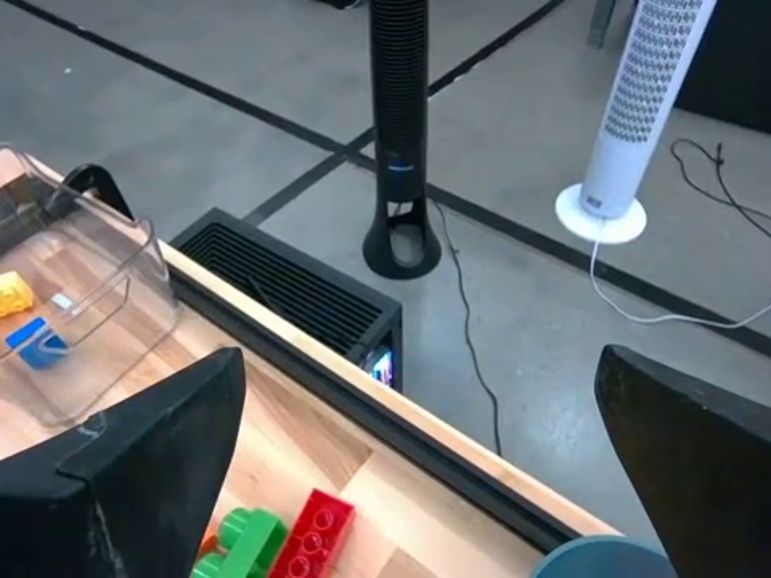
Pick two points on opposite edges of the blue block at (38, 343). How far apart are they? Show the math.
Real span ~ 2.6 cm
Edge pixels: (22, 358), (52, 331)
Span in the image = sqrt((52 - 22)**2 + (358 - 331)**2) = 40 px
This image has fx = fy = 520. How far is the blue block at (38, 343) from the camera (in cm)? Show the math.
Distance = focal length * real span / span in the image = 520 * 2.6 / 40 = 33.8 cm
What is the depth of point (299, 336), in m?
0.465
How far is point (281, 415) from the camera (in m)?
0.421
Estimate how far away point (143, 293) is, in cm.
42.4
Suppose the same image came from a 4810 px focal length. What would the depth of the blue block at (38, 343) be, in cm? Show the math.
Distance = focal length * real span / span in the image = 4810 * 2.6 / 40 = 312.6 cm
